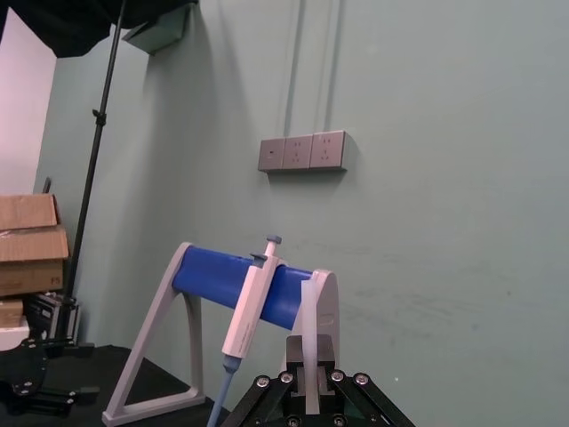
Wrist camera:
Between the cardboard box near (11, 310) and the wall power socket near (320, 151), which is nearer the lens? wall power socket
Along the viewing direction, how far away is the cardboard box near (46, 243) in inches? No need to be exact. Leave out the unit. 63
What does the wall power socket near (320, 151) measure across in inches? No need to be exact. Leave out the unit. 3
